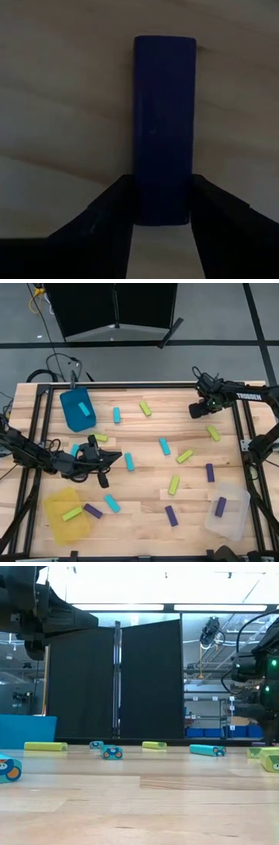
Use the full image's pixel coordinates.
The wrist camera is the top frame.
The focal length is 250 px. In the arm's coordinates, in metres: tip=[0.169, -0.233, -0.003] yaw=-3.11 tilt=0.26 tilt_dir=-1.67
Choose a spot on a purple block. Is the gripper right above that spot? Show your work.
Purple block: pixel (163, 127)
Spot straight below the gripper: (162, 183)
Gap right in the image ≈ 0.000 m
Gap up in the image ≈ 0.024 m
Image right, in the arm's axes = (cos(yaw), sin(yaw)) = (cos(-3.11), sin(-3.11)) = (-1.000, -0.032)
Image up, in the arm's axes = (-sin(yaw), cos(yaw)) = (0.032, -1.000)
Move = gap right · image right + gap up · image up = 0.000 · (-1.000, -0.032) + 0.024 · (0.032, -1.000) = (0.001, -0.024) m
New position = tip + move = (0.169, -0.233) + (0.001, -0.024) = (0.170, -0.257) m
Length of the move = √(0.001² + (-0.024)²) = 0.024 m
Lined up (within 0.02 m)? 0.024 ≥ 0.02, so no
